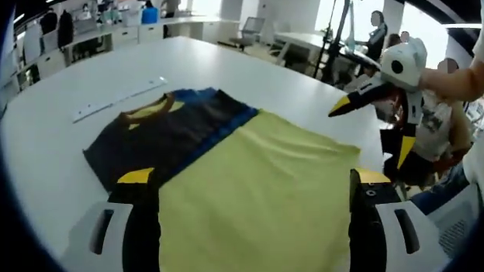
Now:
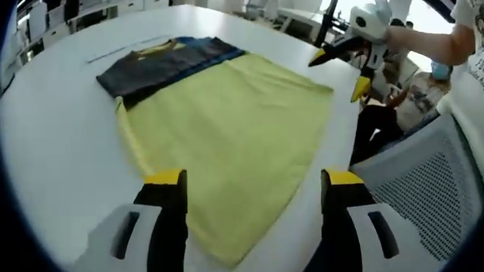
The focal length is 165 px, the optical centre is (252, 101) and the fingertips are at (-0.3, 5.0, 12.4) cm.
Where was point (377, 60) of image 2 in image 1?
[416, 113]
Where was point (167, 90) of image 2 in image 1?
[172, 186]
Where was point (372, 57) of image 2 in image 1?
[410, 109]
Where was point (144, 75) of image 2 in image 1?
[140, 159]
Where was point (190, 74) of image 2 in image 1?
[197, 158]
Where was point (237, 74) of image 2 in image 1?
[253, 149]
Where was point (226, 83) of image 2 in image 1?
[241, 165]
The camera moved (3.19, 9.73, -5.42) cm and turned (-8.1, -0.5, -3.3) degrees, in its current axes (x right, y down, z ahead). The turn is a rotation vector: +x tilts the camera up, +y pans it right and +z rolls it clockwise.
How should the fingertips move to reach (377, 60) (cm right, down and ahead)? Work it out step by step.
Same point in image 1: (416, 113)
Lens distortion: too large to triangulate
Depth by eye ~ 21.7 cm
Right of the camera ~ 21.5 cm
Down from the camera ~ -7.0 cm
From the fingertips = (right, down, depth) - fingertips = (21.5, -7.0, 21.7) - (-0.3, 5.0, 12.4) = (21.8, -12.0, 9.3) cm
Is that point where the fingertips would close? no
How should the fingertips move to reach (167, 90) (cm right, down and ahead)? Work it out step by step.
Same point in image 1: (172, 186)
Lens distortion: too large to triangulate
Depth by eye ~ 24.6 cm
Right of the camera ~ -14.1 cm
Down from the camera ~ -1.9 cm
From the fingertips = (right, down, depth) - fingertips = (-14.1, -1.9, 24.6) - (-0.3, 5.0, 12.4) = (-13.8, -6.9, 12.2) cm
Is that point where the fingertips would close? no
